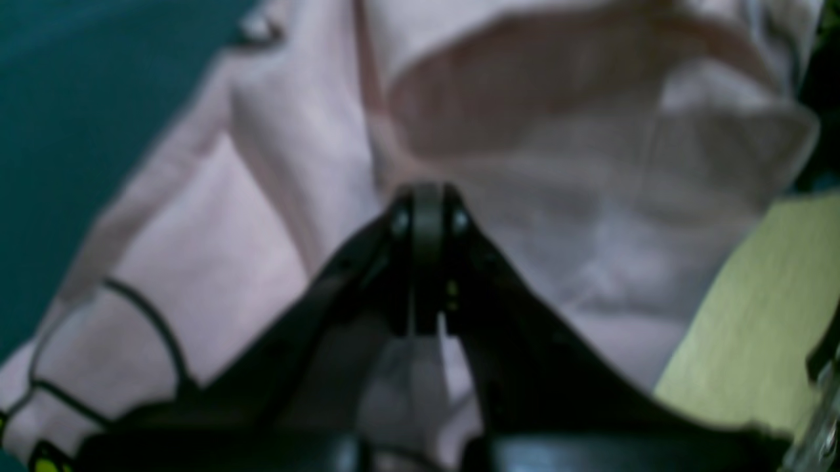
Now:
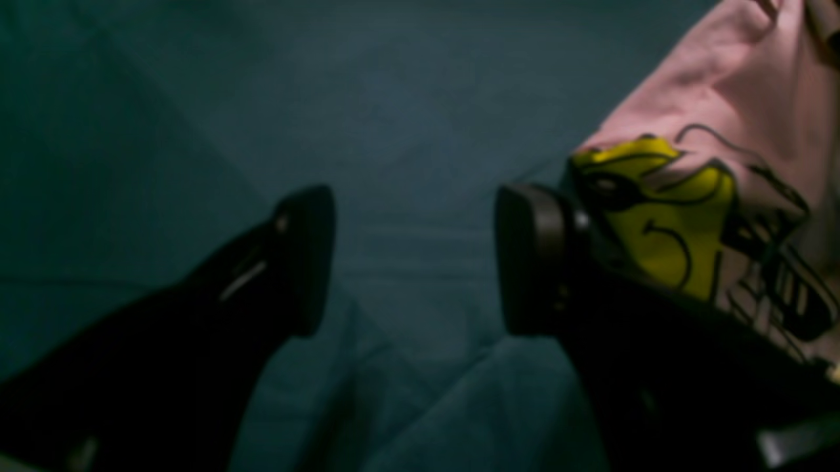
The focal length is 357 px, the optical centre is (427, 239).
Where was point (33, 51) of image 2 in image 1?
out of view
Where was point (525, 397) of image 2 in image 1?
out of view
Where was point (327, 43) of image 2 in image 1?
out of view
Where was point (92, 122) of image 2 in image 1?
out of view
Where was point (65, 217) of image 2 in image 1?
out of view
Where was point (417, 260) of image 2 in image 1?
out of view
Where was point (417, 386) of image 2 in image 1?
out of view
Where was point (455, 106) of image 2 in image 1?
out of view
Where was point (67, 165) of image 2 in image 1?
out of view
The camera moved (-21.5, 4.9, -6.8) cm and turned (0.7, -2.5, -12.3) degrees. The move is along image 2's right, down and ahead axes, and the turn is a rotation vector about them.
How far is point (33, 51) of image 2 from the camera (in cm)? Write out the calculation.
Same point in image 1: out of view, so can't triangulate
Depth ≈ 14.4 cm
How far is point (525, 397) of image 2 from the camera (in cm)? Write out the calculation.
Same point in image 1: out of view, so can't triangulate
Depth ≈ 18.7 cm
